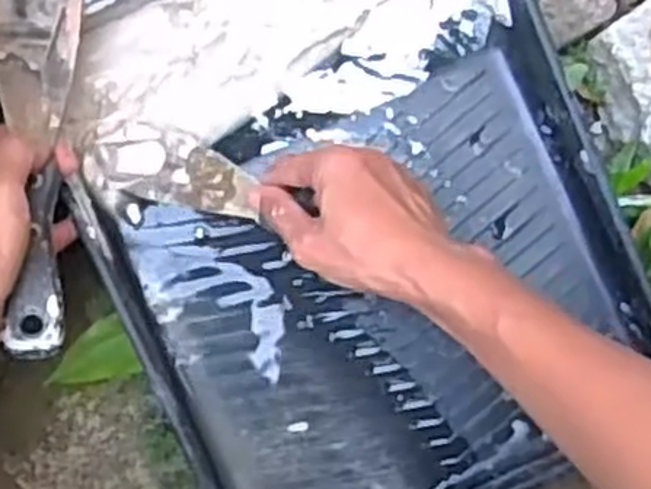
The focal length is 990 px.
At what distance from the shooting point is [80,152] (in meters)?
0.572

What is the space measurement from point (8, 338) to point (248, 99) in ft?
0.698

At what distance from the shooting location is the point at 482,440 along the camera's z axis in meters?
0.587

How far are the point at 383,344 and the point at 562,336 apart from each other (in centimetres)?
18.0

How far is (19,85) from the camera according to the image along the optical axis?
19.20 inches

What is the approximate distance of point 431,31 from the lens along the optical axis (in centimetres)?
59.9

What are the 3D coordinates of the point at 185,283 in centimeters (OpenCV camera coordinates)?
(-8.2, 2.3, 57.8)

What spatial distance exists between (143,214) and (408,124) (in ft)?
0.540

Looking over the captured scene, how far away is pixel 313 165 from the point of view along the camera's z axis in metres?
0.524

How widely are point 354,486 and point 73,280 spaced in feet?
0.692

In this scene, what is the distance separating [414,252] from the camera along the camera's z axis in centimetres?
47.1

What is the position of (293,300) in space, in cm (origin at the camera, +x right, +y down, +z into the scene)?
(-1.9, 3.3, 58.4)

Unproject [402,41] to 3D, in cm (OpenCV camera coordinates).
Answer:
(4.6, -12.2, 59.8)

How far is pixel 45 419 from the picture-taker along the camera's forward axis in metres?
0.588

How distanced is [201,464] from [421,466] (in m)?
0.132

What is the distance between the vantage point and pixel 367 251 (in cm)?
48.4

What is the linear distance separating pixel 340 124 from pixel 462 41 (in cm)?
8.9

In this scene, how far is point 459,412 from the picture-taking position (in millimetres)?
588
